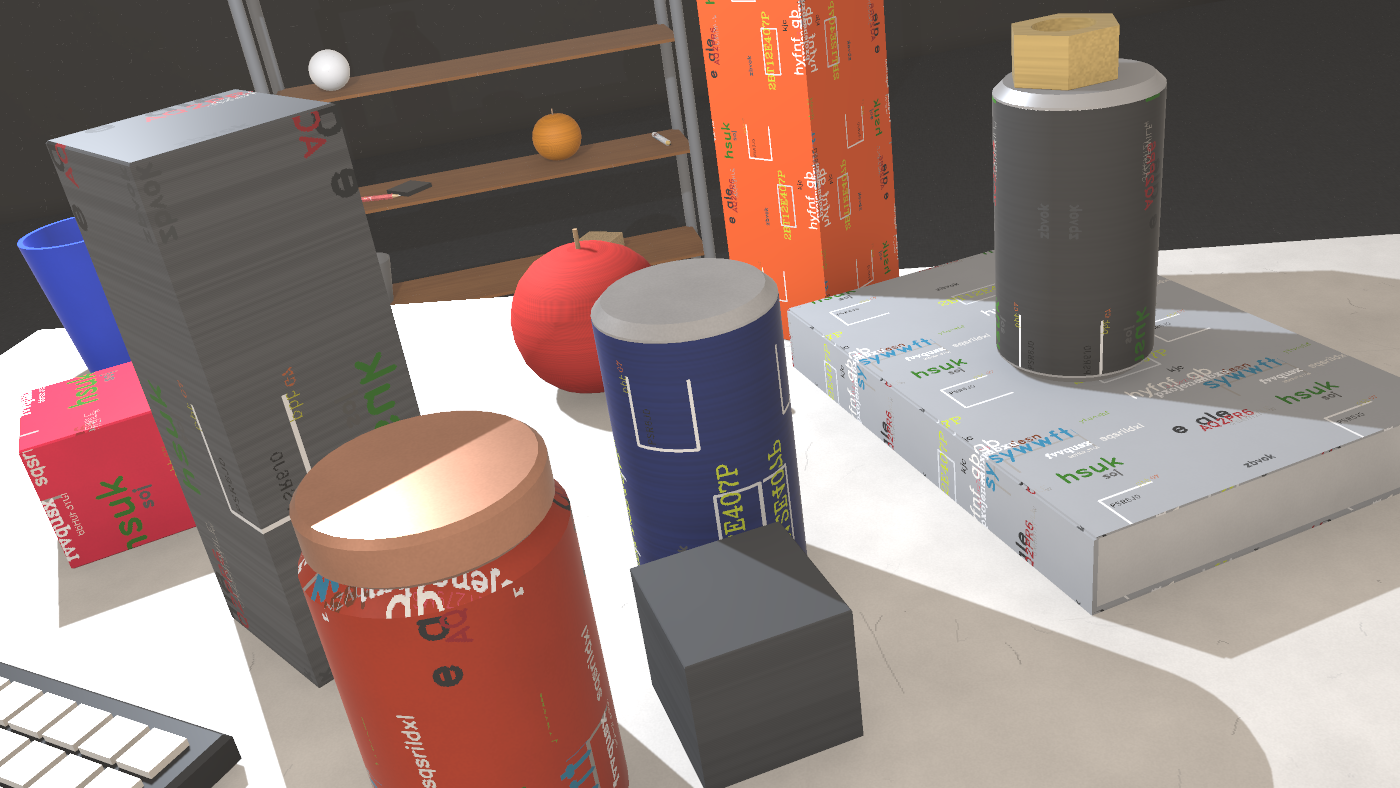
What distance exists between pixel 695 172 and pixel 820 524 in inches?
61.14

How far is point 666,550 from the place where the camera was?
42.3 centimetres

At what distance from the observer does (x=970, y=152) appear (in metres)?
2.981

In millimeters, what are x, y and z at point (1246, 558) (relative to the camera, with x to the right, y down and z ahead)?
(200, 60, 428)

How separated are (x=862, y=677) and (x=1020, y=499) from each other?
0.306 feet

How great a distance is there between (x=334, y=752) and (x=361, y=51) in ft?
11.722

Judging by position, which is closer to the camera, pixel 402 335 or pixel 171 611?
pixel 171 611

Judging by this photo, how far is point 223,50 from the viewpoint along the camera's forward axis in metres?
3.555

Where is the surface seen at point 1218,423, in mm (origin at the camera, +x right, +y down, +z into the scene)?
(200, 11, 450)

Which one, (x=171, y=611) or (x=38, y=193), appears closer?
(x=171, y=611)

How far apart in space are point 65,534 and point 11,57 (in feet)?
11.687

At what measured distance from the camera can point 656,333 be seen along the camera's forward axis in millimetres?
381

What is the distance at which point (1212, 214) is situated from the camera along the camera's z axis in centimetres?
239.5

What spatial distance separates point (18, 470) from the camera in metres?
0.628

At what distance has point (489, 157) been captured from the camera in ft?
11.720

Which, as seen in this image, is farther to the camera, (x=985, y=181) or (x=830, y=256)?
(x=985, y=181)

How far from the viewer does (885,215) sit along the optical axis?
2.098ft

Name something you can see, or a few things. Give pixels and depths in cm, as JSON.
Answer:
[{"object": "block", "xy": [749, 654], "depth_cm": 34.4}, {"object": "box", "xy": [243, 320], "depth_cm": 37.7}]
